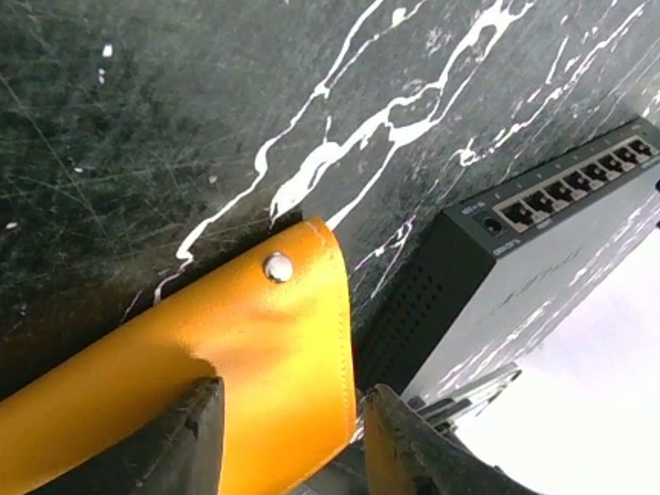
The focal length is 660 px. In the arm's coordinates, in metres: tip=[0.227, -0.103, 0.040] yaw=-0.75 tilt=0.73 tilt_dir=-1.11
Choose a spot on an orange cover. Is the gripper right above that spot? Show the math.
Orange cover: pixel (255, 330)
Going straight down, the gripper lands at: (262, 361)
Gap right in the picture ~ 0.002 m
Gap up in the picture ~ 0.008 m
Picture right, in the arm's axes = (cos(yaw), sin(yaw)) = (cos(-0.75), sin(-0.75)) = (0.732, -0.682)
Picture up, in the arm's axes = (-sin(yaw), cos(yaw)) = (0.682, 0.732)
Move = gap right * picture right + gap up * picture up = 0.002 * (0.732, -0.682) + 0.008 * (0.682, 0.732) = (0.007, 0.004) m
Target = tip + move = (0.227, -0.103) + (0.007, 0.004) = (0.234, -0.099) m
Distance to move = sqrt(0.007**2 + 0.004**2) = 0.008 m
Lined up (within 0.02 m)? 0.008 < 0.02, so yes
